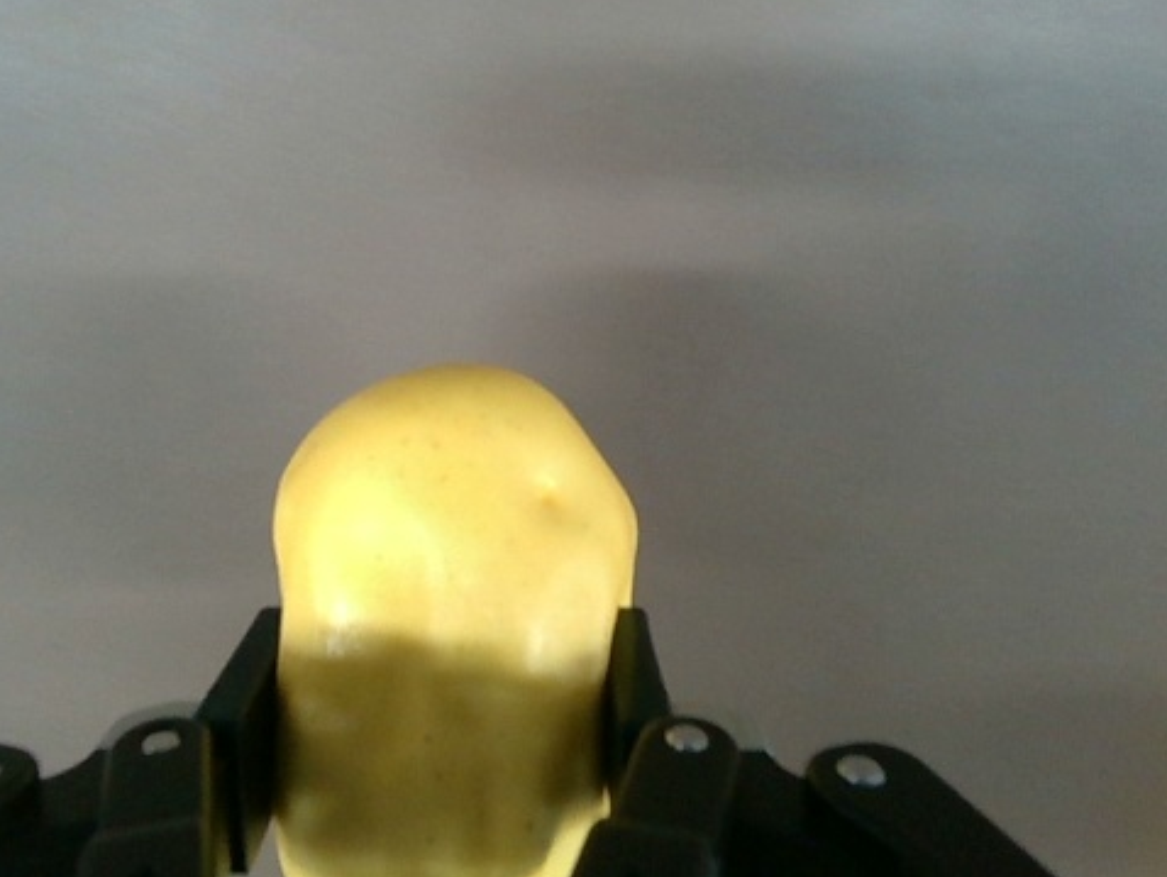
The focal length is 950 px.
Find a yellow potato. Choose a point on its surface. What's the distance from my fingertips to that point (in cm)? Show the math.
Where the fingertips would meet: pixel (451, 698), depth ~ 16.4 cm
Yellow potato: pixel (457, 531), depth ~ 13.2 cm
Ahead = object depth - fingertip depth = 13.2 - 16.4 = -3.2 cm
Right of the fingertips ~ 0.3 cm
Down from the fingertips ~ -3.6 cm
Distance = sqrt(ahead**2 + right**2 + down**2) = sqrt((-3.2)**2 + 0.3**2 + (-3.6)**2) = 4.8 cm
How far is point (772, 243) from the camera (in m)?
0.26
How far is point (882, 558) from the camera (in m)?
0.29
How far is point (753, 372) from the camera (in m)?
0.27
